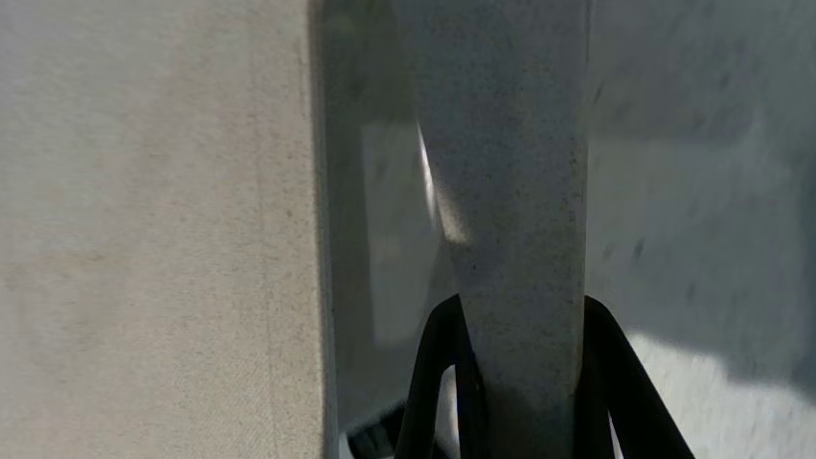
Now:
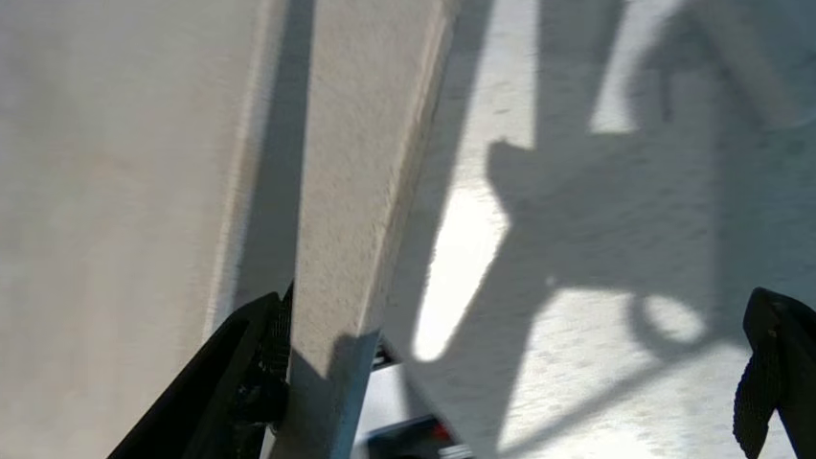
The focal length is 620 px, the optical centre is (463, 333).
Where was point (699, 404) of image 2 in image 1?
out of view
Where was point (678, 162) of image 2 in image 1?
out of view
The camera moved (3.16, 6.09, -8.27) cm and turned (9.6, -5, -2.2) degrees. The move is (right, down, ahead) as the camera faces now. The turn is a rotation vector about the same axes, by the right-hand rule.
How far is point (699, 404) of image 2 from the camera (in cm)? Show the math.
Match in image 1: out of view, so can't triangulate
Estimated depth: about 25.0 cm
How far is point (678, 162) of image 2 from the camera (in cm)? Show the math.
Match in image 1: out of view, so can't triangulate
Estimated depth: about 22.6 cm
